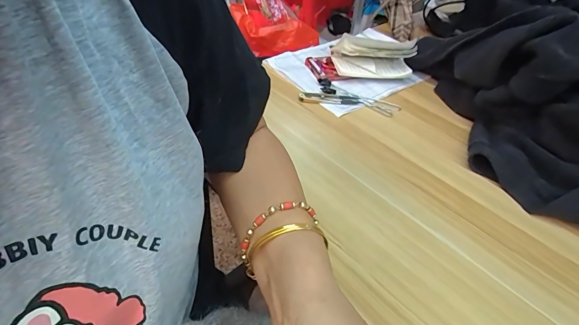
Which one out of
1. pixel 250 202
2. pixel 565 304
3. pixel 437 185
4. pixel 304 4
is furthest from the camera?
pixel 304 4

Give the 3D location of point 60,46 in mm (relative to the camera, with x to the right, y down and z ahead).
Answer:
(-98, -49, 138)

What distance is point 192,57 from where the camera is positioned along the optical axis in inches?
8.42

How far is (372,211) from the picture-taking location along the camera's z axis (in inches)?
15.07

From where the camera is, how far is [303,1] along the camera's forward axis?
2.194 meters

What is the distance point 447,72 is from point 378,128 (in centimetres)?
18.3

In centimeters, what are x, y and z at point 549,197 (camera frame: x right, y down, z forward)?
(32.2, 4.4, 41.2)

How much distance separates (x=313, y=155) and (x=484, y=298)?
0.813 ft

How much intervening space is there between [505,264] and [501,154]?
0.161 metres

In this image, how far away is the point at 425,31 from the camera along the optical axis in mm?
802

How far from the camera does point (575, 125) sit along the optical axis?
16.02 inches

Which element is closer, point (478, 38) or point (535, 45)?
point (535, 45)

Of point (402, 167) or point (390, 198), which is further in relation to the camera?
point (402, 167)

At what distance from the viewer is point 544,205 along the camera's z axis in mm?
411

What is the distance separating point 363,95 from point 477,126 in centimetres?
18.4

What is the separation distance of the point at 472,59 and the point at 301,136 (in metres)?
0.299

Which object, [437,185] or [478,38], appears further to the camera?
[478,38]

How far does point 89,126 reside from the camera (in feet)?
0.512

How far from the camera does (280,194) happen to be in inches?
11.26

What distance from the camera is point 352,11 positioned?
7.621 ft

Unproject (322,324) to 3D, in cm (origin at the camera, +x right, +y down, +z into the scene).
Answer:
(1.6, 8.1, 16.3)

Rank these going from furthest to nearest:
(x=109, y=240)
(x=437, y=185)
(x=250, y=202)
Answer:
(x=437, y=185) > (x=250, y=202) > (x=109, y=240)

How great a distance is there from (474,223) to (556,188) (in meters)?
0.127
